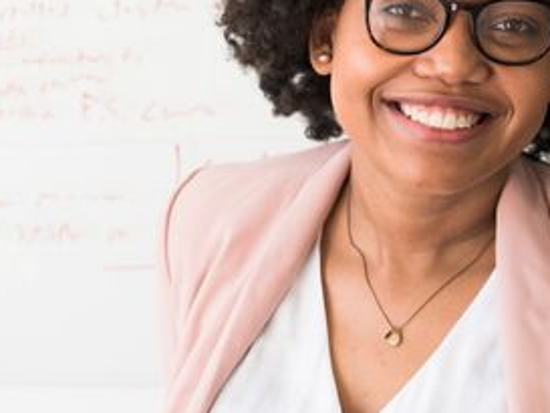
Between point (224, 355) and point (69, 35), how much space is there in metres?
0.68

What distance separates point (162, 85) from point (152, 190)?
17 centimetres

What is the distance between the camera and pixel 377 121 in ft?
2.69

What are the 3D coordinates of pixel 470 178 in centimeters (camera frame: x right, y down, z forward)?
(17, -3, 81)

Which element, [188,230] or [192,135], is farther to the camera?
[192,135]

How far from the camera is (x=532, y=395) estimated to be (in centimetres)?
78

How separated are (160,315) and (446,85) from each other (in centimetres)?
48

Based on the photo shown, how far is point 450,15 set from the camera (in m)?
0.77

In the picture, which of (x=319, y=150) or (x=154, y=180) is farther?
(x=154, y=180)

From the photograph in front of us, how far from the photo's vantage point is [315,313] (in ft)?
2.97

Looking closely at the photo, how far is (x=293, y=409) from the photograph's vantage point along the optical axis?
0.87 meters

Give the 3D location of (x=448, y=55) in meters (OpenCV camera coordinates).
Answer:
(0.15, -0.13, 0.76)

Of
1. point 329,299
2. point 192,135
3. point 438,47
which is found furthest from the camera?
point 192,135

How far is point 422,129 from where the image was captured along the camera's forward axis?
0.79 metres

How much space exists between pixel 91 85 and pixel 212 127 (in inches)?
7.8

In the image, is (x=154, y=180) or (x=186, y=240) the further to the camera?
(x=154, y=180)

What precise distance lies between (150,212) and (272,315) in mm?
544

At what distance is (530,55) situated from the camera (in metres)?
0.78

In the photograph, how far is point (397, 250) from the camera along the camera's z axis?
3.00 ft

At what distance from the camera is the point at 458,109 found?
2.57ft

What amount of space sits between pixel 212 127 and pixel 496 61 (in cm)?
67

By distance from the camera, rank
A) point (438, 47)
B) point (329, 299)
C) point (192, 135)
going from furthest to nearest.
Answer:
point (192, 135) > point (329, 299) > point (438, 47)

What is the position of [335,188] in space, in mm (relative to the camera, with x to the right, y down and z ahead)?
(64, -19, 967)
